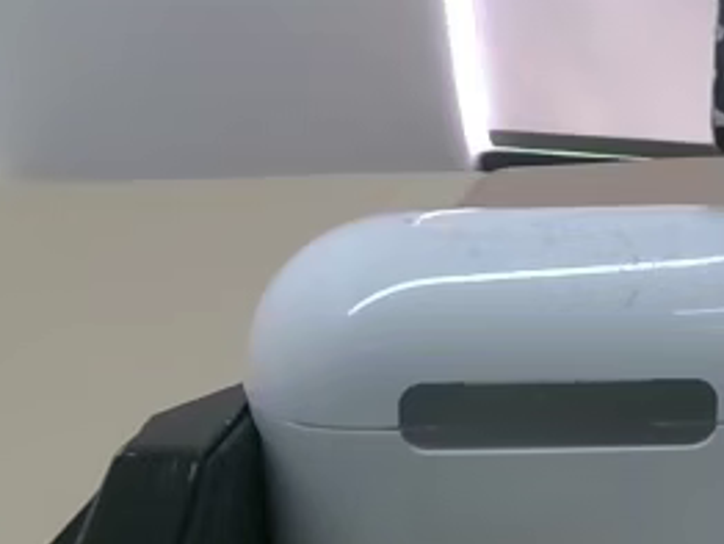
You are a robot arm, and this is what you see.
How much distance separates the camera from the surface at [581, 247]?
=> About 8.1 centimetres
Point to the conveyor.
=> I can't tell, because I don't see any conveyor.
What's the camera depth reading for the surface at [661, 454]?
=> About 8.4 centimetres
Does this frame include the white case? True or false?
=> True
